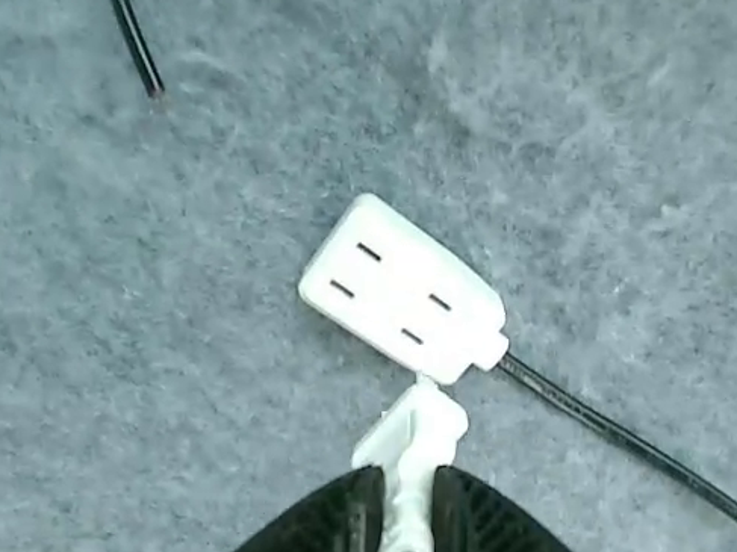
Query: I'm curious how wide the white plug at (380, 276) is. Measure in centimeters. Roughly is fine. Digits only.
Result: 3
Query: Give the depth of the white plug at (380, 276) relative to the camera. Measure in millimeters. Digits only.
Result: 179
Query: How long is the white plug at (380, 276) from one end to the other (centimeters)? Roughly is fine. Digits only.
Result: 6
